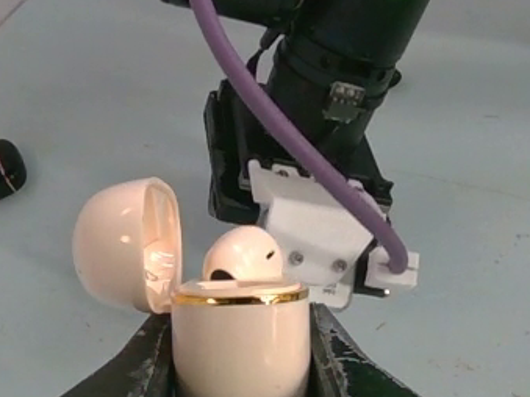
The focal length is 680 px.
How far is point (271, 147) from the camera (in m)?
0.330
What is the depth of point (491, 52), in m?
0.525
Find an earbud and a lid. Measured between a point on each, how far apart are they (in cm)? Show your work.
Earbud: at (244, 257), depth ≈ 12.7 cm
Lid: at (128, 225), depth ≈ 10.3 cm
Gap across the image ≈ 1.8 cm
Depth gap = 12.7 − 10.3 = 2.4 cm
Total distance = √(gap across the image² + depth gap²) = √(1.8² + 2.4²) = 3.0 cm
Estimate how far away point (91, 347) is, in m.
0.434
